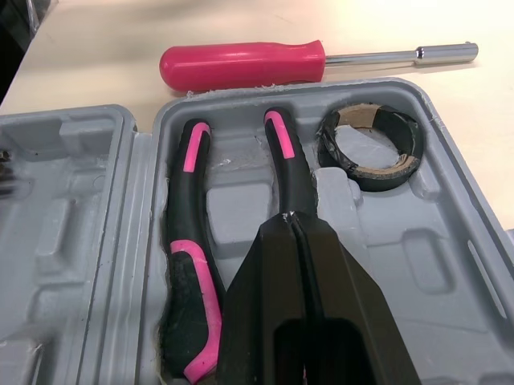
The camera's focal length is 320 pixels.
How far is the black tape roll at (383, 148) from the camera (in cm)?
12.9
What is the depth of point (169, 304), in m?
0.10
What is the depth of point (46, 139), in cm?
15.0
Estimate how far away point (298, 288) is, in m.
0.06
